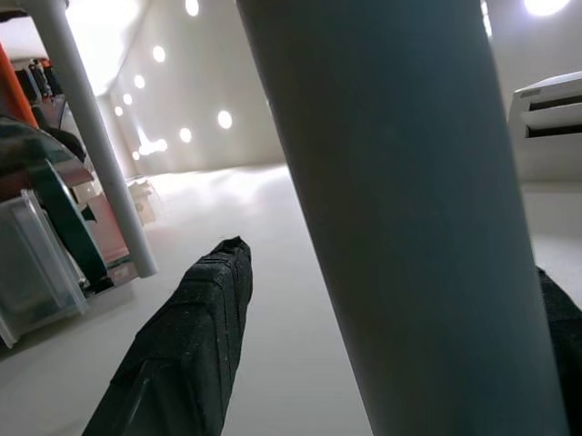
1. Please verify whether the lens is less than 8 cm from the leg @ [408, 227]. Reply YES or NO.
YES
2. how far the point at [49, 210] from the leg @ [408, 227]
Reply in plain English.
The distance is about 89.8 cm.
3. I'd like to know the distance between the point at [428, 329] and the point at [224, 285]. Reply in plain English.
Looks like 4.2 cm.
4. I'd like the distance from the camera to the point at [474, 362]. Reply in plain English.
Close to 6.3 cm.
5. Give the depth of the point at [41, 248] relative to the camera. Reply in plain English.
73.2 cm, roughly.
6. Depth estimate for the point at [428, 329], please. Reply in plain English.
The camera is 6.4 cm from the point at [428, 329].
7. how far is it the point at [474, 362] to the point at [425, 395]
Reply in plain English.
Estimated: 1.1 cm.
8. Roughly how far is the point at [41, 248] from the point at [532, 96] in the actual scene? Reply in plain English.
approx 108.3 cm
